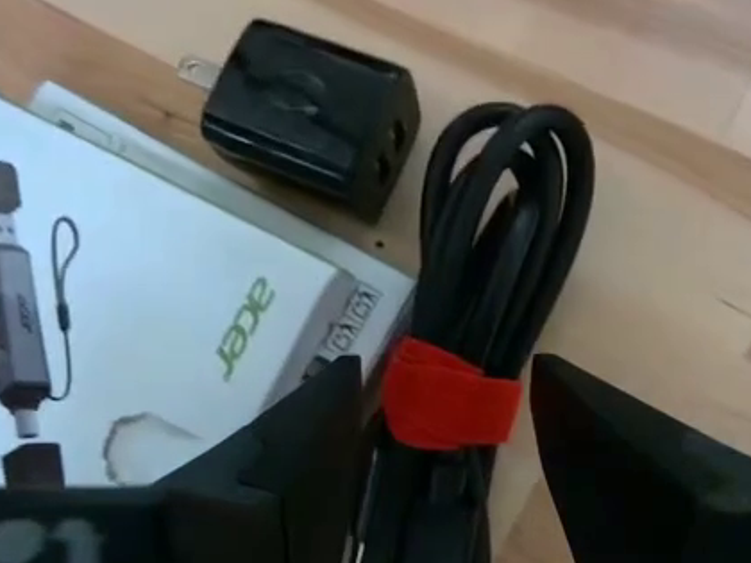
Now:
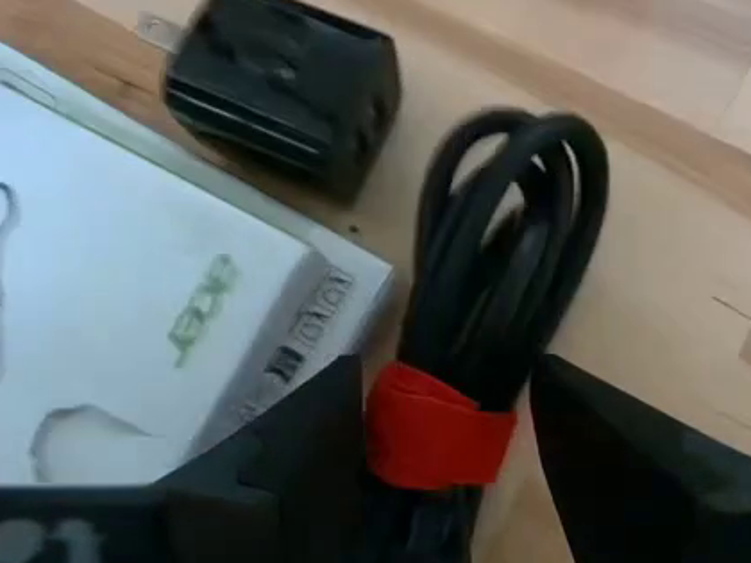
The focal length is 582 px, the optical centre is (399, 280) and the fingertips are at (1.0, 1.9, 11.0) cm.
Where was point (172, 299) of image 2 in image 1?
[217, 318]
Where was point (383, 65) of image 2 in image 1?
[400, 93]
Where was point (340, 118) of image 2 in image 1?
[362, 144]
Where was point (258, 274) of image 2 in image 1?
[293, 293]
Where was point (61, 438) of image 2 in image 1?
[126, 442]
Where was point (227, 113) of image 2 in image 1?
[260, 145]
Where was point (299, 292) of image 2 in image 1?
[330, 308]
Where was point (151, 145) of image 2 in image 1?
[194, 177]
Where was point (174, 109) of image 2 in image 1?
[211, 140]
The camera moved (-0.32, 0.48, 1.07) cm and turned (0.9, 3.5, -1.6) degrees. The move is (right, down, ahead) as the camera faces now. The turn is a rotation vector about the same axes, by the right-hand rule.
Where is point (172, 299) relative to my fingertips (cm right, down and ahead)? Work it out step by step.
Match in image 1: (217, 318)
Lens distortion: small
Without the rotation = (217, 318) rotated by (-0.9, -3.5, 1.6) degrees = (176, 322)
Shift in y = 322 - 299 = 23 px
Pixels from centre = 322 - 280 = 42 px
Depth = (focal length * move down - pixels from centre * move ahead) / shift = (582 * 0.48 - 42 * 1.07) / 23 = (279.36 - 44.94) / 23 = 234.42 / 23 = 10.2 cm
Right of the camera = (x - centre x) * depth / focal length = (172 - 399) * 10.2 / 582 = -4.0 cm
Down from the camera = (y - centre y) * depth / focal length = (299 - 280) * 10.2 / 582 = 0.3 cm
From the fingertips = (right, down, depth) - fingertips = (-4.0, 0.3, 10.2) - (1.0, 1.9, 11.0) = (-5.0, -1.6, -0.8) cm
Between the fingers? maybe
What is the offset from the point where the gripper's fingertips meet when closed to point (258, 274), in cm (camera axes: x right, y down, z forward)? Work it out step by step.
Match in image 1: (293, 293)
Lens distortion: small
Without the rotation = (293, 293) rotated by (-0.9, -3.5, 1.6) degrees = (255, 299)
Shift in y = 299 - 274 = 25 px
Pixels from centre = 299 - 280 = 19 px
Depth = (focal length * move down - pixels from centre * move ahead) / shift = (582 * 0.48 - 19 * 1.07) / 25 = (279.36 - 20.33) / 25 = 259.03 / 25 = 10.4 cm
Right of the camera = (x - centre x) * depth / focal length = (258 - 399) * 10.4 / 582 = -2.5 cm
Down from the camera = (y - centre y) * depth / focal length = (274 - 280) * 10.4 / 582 = -0.1 cm
From the fingertips = (right, down, depth) - fingertips = (-2.5, -0.1, 10.4) - (1.0, 1.9, 11.0) = (-3.5, -2.0, -0.6) cm
Between the fingers? no
